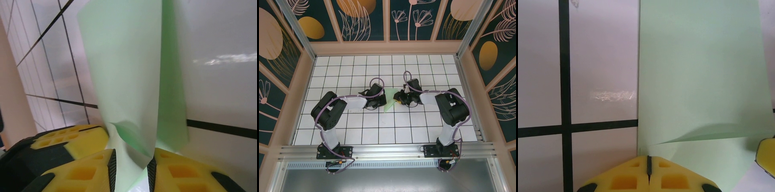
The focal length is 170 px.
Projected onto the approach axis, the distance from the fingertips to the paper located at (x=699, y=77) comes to 3.7 cm.
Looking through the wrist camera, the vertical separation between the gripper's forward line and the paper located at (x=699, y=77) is 3.9 cm up.
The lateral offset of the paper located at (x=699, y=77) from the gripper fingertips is 3.2 cm right.
